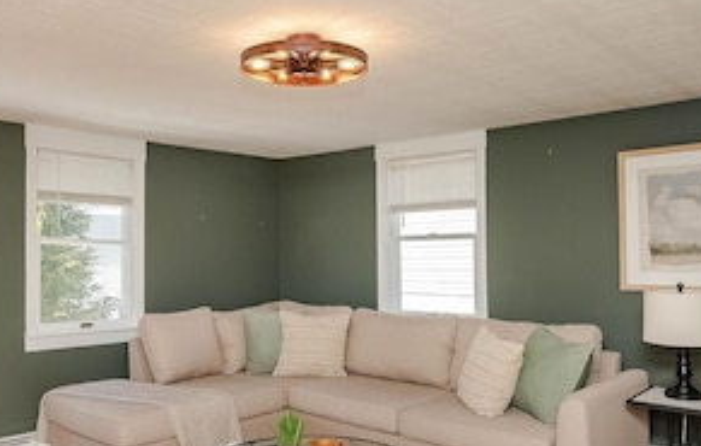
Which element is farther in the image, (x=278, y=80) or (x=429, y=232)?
(x=429, y=232)

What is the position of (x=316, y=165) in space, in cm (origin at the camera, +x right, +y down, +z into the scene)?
(-32, -50, 609)

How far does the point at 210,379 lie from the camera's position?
15.3 ft

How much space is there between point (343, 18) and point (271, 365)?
9.91ft

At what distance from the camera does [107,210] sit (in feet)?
16.5

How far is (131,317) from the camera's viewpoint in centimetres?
509

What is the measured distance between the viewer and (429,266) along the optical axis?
543 cm

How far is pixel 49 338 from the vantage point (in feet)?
14.9

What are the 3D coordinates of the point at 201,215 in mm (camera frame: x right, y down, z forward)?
(-1253, -56, 5641)

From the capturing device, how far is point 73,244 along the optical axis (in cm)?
479

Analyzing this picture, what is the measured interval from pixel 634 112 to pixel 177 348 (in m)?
3.28

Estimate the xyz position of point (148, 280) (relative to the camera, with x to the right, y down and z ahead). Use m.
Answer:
(-1.57, 0.45, 5.20)

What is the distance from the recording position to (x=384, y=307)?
18.3ft

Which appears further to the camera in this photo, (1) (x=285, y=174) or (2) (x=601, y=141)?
(1) (x=285, y=174)

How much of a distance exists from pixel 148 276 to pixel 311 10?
325 cm

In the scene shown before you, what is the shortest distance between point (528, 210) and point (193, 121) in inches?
91.9

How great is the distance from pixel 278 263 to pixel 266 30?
382cm

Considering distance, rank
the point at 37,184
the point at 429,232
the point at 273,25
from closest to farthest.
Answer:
the point at 273,25 → the point at 37,184 → the point at 429,232

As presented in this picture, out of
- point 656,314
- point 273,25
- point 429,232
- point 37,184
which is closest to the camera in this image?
point 273,25

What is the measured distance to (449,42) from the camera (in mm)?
2984

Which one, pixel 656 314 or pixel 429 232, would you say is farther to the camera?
pixel 429 232

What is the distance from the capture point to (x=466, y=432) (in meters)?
3.74

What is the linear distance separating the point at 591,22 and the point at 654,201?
1919 mm
